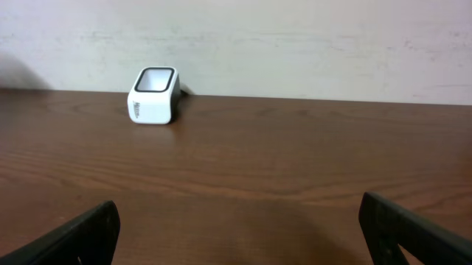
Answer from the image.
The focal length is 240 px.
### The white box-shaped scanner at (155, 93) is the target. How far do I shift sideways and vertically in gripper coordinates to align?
15.7 centimeters left; 5.5 centimeters down

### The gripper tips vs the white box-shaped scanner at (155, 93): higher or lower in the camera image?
lower

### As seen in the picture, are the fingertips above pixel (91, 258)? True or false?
true

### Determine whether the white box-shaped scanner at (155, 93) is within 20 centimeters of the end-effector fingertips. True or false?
false

